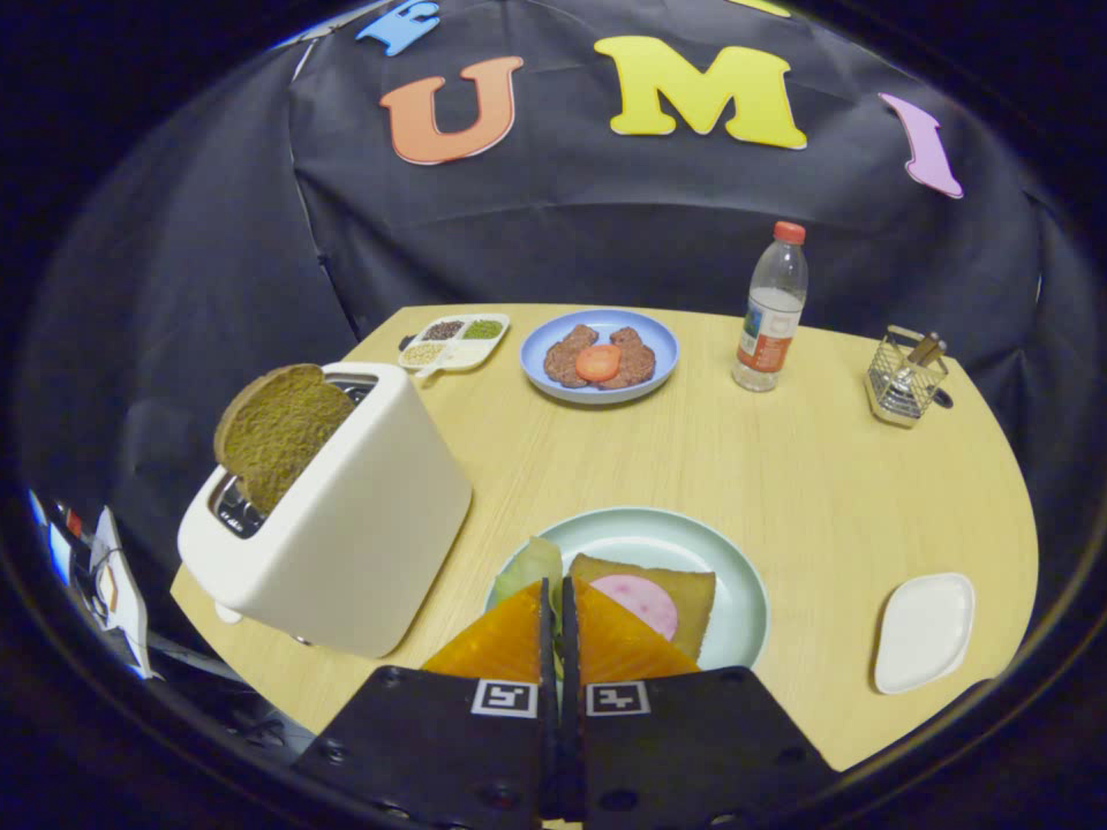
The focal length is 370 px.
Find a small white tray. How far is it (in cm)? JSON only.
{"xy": [461, 353], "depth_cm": 52.6}
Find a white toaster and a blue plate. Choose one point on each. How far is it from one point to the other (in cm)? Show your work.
White toaster: at (323, 568), depth ~ 16.0 cm
Blue plate: at (605, 321), depth ~ 55.7 cm
Offset in the image plane ~ 34.0 cm
Depth offset = 55.7 - 16.0 = 39.7 cm
Total distance = sqrt(offset in the image plane**2 + depth offset**2) = sqrt(34.0**2 + 39.7**2) = 52.3 cm
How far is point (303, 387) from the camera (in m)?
0.185
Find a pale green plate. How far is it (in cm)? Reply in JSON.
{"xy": [646, 537], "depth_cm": 28.4}
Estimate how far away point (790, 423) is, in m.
0.388
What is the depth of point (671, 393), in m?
0.449
